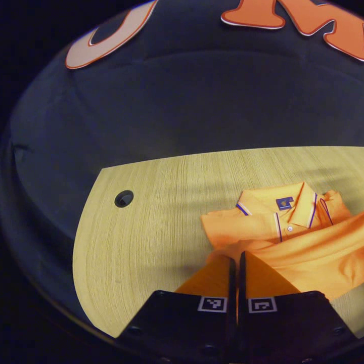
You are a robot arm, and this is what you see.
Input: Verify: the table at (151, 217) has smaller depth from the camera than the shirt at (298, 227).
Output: no
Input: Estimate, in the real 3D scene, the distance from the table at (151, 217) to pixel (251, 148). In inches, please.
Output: 14.1in
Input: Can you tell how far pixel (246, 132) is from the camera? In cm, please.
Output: 38.4cm
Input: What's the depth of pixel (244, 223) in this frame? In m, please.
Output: 0.277m
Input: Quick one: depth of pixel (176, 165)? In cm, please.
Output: 47.1cm
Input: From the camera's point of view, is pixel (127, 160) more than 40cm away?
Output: yes
